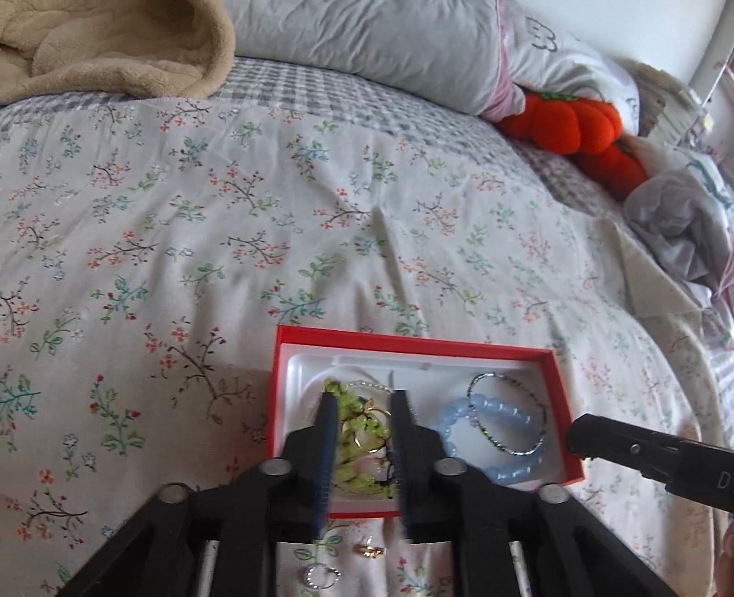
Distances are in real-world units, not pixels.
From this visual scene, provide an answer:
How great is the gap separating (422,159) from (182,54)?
375mm

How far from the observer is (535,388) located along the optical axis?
20.4 cm

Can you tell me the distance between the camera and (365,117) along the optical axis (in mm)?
398

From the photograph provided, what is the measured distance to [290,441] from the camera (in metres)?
0.094

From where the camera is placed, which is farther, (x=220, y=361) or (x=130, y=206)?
(x=130, y=206)

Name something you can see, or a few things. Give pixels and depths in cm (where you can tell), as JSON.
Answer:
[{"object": "bedsheet", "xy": [275, 220], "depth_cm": 30.8}, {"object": "tan fuzzy blanket", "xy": [106, 46]}, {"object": "gray pillow", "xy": [367, 46], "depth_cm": 47.8}, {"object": "flowery sheet", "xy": [229, 220], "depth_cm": 28.7}, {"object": "white wall", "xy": [642, 27]}, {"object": "green bracelet", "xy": [360, 434]}]

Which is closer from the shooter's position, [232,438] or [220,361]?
[232,438]

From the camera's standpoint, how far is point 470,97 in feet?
1.822

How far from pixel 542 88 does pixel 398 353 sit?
83.0 cm

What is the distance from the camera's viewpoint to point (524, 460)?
0.171 meters

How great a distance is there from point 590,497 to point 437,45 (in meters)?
0.701

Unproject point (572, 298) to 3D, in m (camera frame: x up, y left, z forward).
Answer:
(0.014, -0.257, 0.370)

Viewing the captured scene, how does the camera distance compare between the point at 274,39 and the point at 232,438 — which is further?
the point at 274,39

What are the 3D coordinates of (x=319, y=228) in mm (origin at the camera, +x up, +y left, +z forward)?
(78, 47, 320)

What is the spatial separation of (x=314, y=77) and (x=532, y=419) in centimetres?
58.5

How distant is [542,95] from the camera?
24.65 inches

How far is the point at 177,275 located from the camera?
22.1 cm

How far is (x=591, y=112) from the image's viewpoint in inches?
22.21
